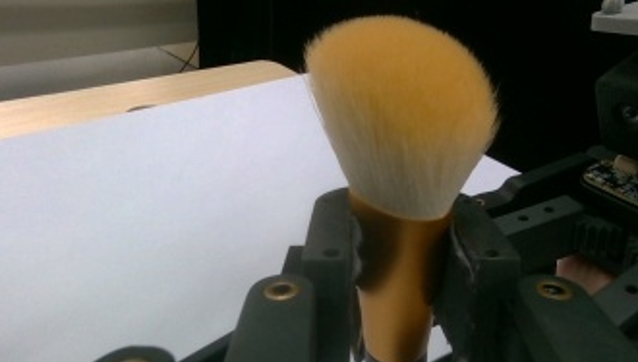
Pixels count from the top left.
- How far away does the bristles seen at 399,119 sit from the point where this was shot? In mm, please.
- 71 millimeters
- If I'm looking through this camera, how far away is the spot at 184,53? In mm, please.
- 1961 millimeters
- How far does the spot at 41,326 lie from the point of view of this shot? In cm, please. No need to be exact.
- 23 centimeters
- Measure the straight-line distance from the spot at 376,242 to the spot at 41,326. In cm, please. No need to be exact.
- 22 centimeters
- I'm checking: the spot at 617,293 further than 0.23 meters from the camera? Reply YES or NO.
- NO
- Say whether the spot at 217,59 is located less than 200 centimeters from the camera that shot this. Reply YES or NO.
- YES
